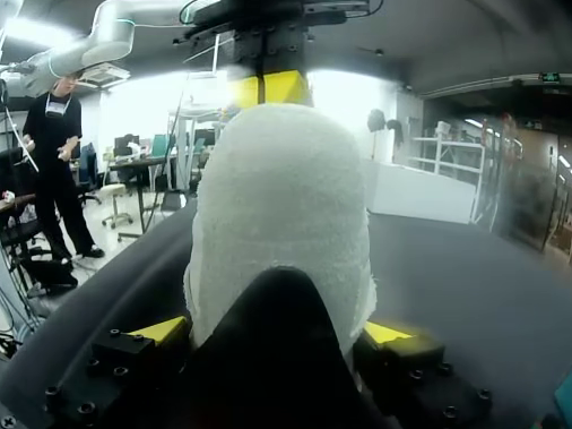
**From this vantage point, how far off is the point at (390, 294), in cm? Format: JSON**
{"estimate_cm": 18.1}

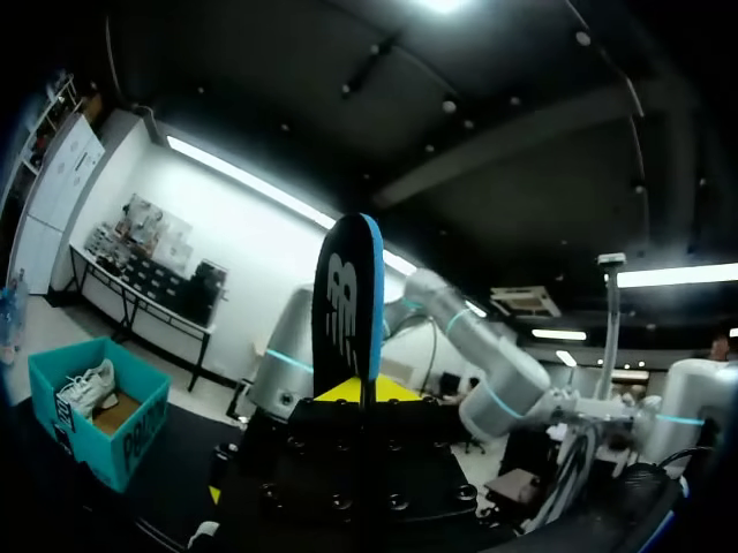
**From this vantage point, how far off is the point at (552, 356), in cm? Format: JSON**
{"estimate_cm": 501.0}

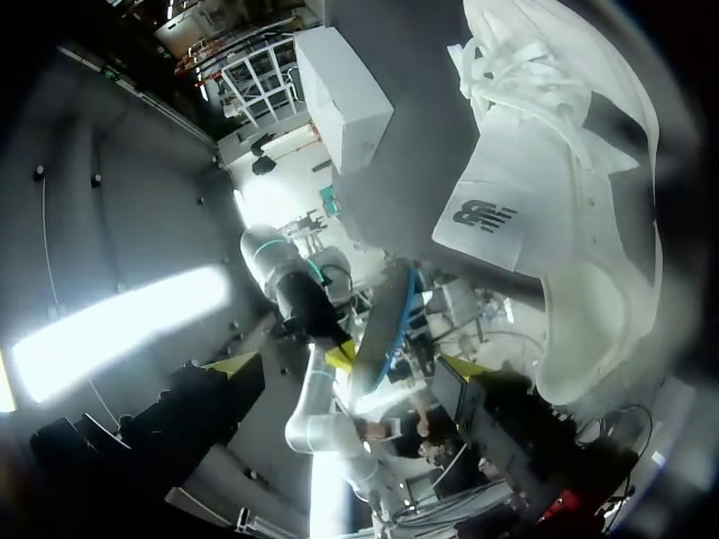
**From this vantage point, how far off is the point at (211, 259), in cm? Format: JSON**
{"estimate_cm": 345.4}

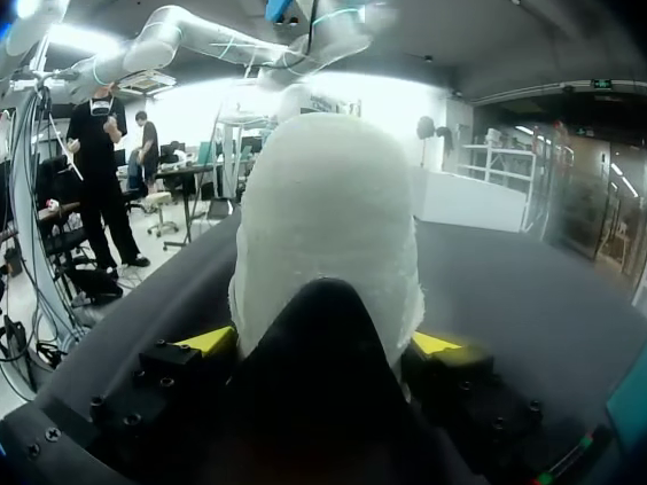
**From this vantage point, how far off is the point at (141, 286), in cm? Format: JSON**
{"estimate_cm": 17.5}

